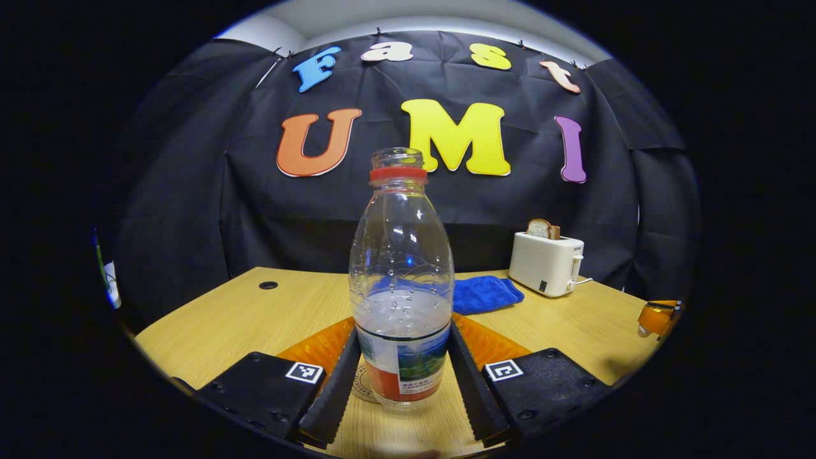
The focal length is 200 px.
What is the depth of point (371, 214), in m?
0.102
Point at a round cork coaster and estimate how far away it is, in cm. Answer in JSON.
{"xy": [361, 381], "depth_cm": 14.3}
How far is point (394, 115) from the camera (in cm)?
52.2
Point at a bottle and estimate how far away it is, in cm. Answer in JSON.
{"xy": [400, 262], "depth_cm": 9.4}
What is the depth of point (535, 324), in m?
0.278
